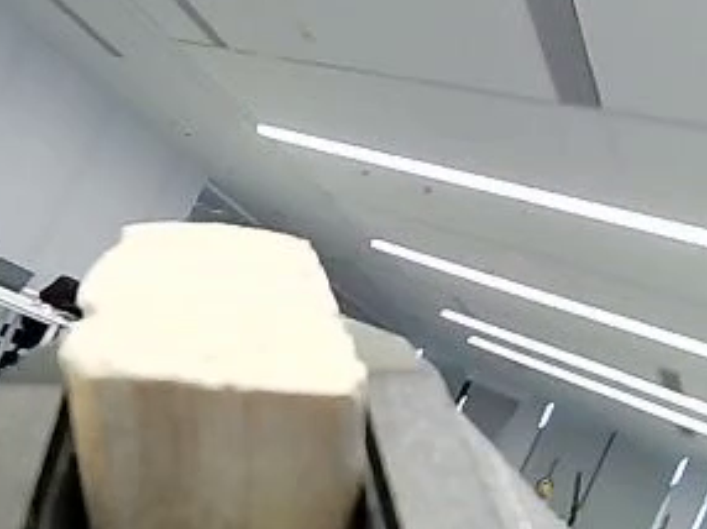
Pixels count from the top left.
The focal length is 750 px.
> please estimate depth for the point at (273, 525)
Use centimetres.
6 cm
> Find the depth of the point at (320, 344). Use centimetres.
6 cm
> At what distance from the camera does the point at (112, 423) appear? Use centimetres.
6 cm
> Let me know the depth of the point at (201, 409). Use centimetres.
6 cm
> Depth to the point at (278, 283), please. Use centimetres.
7 cm
